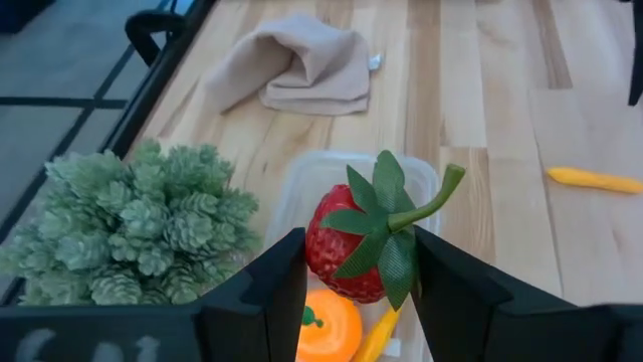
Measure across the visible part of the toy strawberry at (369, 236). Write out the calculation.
Real span: about 4.3 cm
Endpoints: (343, 296), (400, 168)
Span in the image = sqrt((400 - 343)^2 + (296 - 168)^2) = 140 px
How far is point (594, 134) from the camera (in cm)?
30.3
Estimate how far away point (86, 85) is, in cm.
208.5
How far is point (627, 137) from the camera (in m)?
0.29
